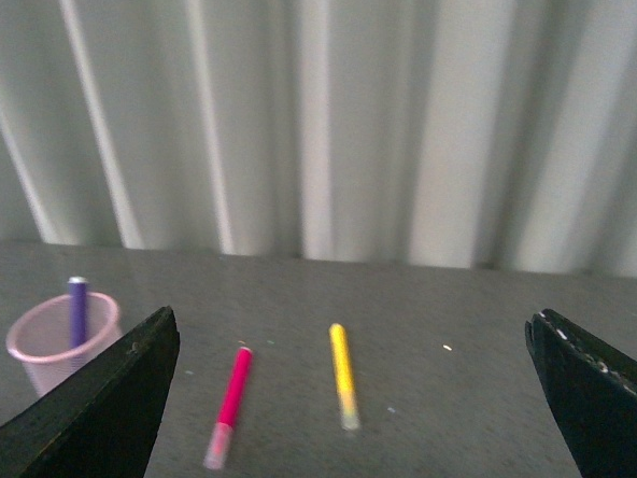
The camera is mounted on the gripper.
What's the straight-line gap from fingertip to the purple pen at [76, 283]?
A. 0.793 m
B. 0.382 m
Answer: B
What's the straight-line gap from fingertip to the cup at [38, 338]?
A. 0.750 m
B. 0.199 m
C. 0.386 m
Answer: C
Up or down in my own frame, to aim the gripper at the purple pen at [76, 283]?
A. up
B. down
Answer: B
